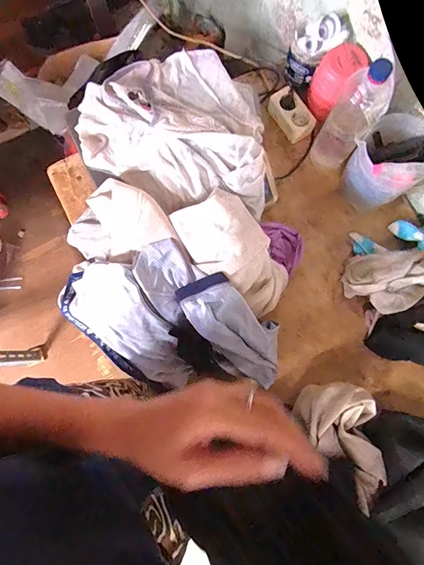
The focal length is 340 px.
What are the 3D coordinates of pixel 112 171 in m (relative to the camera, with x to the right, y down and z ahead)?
(-0.182, -0.203, 0.621)

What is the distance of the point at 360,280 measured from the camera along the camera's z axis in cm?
65.2

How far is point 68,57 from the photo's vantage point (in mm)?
1158

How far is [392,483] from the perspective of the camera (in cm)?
56.8

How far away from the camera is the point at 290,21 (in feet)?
2.616

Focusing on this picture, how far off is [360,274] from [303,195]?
204 millimetres

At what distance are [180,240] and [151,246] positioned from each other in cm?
5.2

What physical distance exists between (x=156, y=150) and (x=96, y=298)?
28.0cm

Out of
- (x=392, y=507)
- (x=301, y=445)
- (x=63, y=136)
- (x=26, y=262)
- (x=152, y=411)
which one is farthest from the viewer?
(x=26, y=262)

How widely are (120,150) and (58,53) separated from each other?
833mm

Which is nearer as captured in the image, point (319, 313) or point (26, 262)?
point (319, 313)

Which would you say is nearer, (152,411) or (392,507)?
(152,411)

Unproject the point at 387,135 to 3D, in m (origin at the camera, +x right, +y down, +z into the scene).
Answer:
(0.318, -0.266, 0.613)

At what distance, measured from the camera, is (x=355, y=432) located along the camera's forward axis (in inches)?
23.53

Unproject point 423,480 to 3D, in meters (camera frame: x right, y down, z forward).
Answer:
(0.351, 0.329, 0.563)

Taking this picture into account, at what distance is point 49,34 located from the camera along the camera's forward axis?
57.62 inches

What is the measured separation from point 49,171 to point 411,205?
30.65 inches

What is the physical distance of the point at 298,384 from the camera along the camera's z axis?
0.652m

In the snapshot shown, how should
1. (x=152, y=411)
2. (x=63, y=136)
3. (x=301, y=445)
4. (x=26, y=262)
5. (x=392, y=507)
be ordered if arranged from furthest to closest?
(x=26, y=262)
(x=63, y=136)
(x=392, y=507)
(x=152, y=411)
(x=301, y=445)

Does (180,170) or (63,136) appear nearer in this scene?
(180,170)

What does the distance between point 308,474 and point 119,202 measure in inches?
20.01

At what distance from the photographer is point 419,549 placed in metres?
0.544

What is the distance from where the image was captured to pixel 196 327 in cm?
54.7
